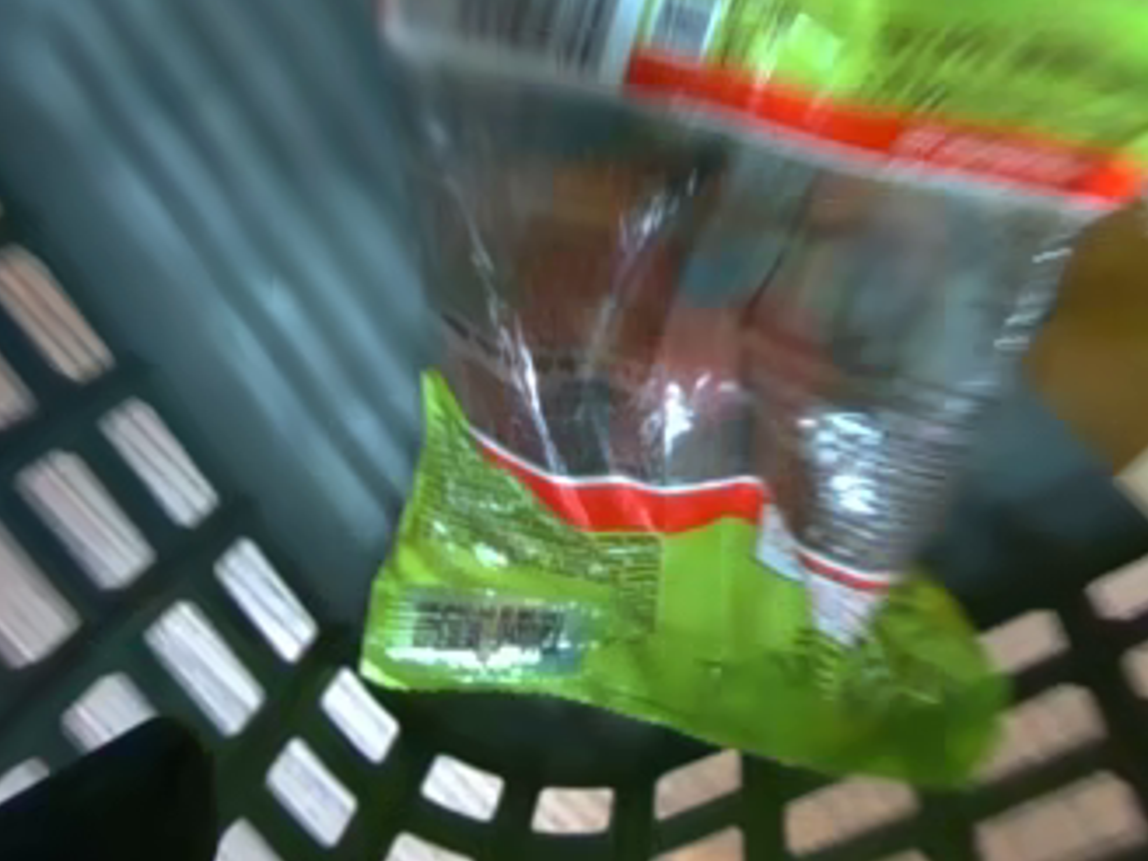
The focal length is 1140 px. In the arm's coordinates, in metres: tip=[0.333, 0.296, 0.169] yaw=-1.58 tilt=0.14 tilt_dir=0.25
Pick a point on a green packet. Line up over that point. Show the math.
Green packet: pixel (747, 327)
Where the gripper would land: (743, 399)
Gap right in the picture ~ 0.000 m
Gap up in the picture ~ 0.012 m
Picture right, in the arm's axes = (cos(yaw), sin(yaw)) = (cos(-1.58), sin(-1.58)) = (-0.009, -1.000)
Picture up, in the arm's axes = (-sin(yaw), cos(yaw)) = (1.000, -0.009)
Move = gap right * picture right + gap up * picture up = 0.000 * (-0.009, -1.000) + 0.012 * (1.000, -0.009) = (0.012, 0.000) m
New position = tip + move = (0.333, 0.296) + (0.012, 0.000) = (0.345, 0.296) m
Distance to move = sqrt(0.012**2 + 0.000**2) = 0.012 m
Lined up before the move (within 0.02 m)? 0.012 < 0.02, so yes
